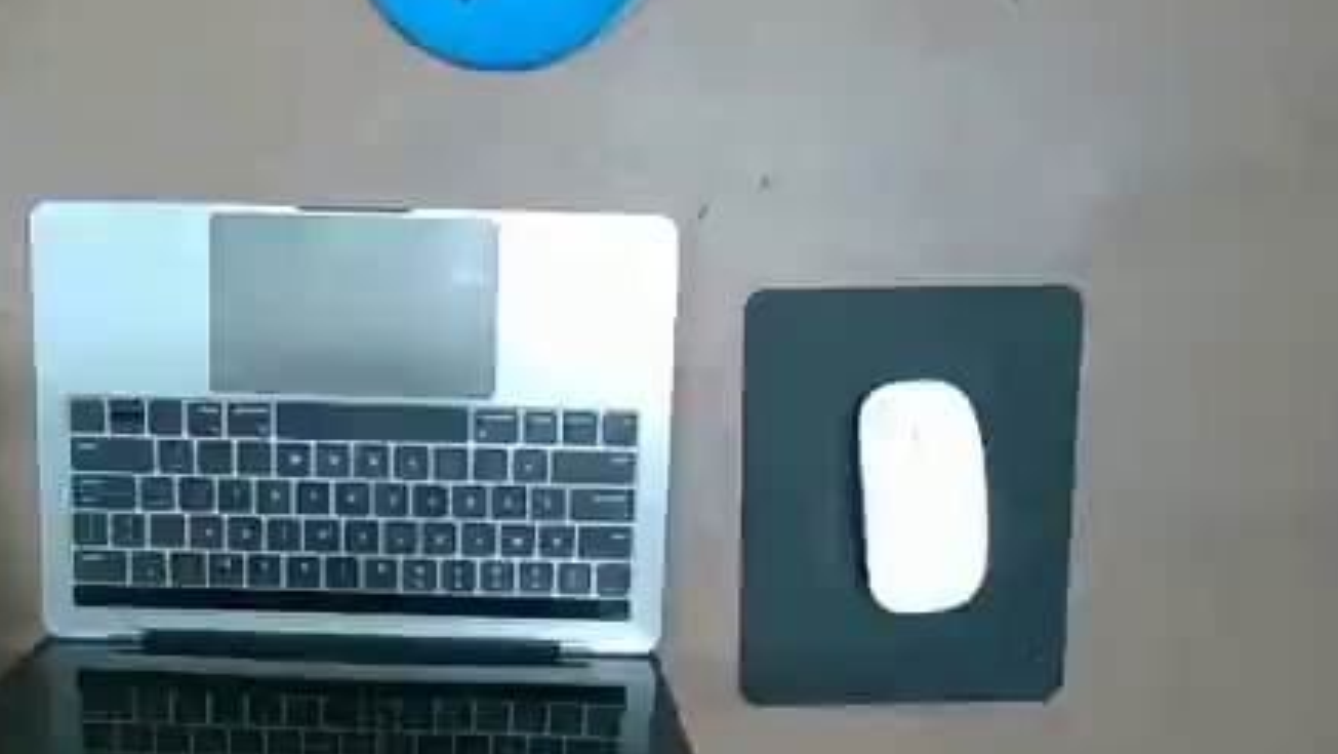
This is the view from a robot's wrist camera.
the mouse width (real) (cm) = 5.7
the laptop distance from viewpoint (cm) = 57.5
the mouse length estimate (cm) = 11.1
camera depth of the mouse (cm) = 55.6
